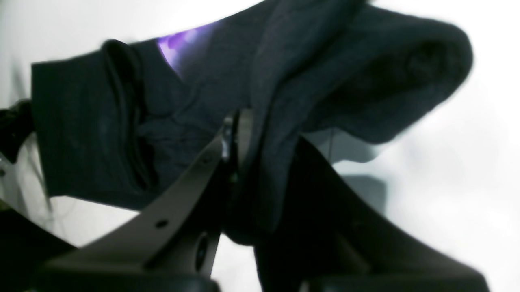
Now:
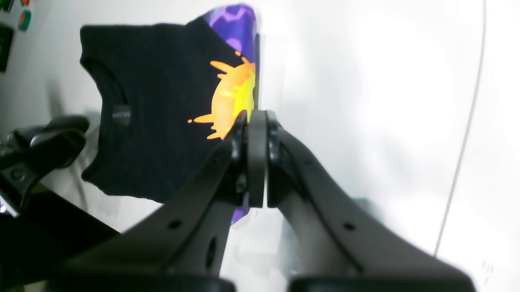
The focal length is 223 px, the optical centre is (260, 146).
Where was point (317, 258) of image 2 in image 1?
on the gripper
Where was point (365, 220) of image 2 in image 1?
on the gripper
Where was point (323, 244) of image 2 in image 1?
on the gripper
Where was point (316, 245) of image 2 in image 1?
on the gripper
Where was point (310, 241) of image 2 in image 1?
on the gripper
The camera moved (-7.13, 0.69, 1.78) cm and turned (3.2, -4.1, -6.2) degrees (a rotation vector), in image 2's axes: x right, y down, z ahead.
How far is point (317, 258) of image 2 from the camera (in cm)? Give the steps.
Match in image 1: it moves with the camera, so can't triangulate
Depth ~ 6.6 cm
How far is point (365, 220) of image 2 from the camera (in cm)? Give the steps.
Match in image 1: it moves with the camera, so can't triangulate
Depth ~ 6.1 cm
